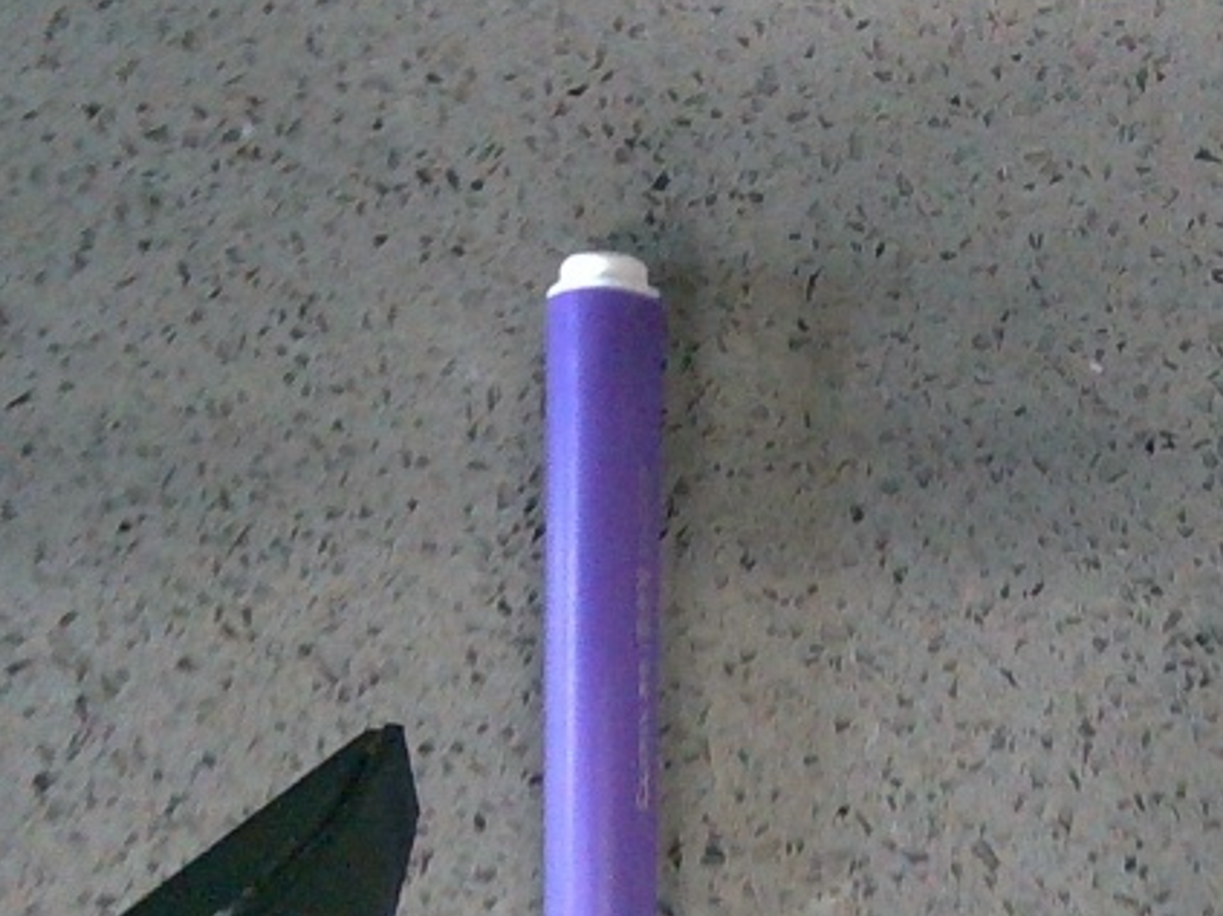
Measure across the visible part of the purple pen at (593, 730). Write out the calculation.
Real size ≈ 1.4 cm
Edges: (546, 730), (655, 731)
Size in pixels = √((655 - 546)² + (731 - 730)²) = 109 px
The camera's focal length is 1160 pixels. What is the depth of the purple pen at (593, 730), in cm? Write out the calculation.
Depth = focal length · real size / size in pixels = 1160 · 1.4 / 109 = 14.9 cm
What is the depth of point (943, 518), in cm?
16.5
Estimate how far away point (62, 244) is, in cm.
16.4
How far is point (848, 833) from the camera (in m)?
0.163
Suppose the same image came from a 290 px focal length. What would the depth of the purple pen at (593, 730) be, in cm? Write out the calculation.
Depth = focal length · real size / size in pixels = 290 · 1.4 / 109 = 3.7 cm
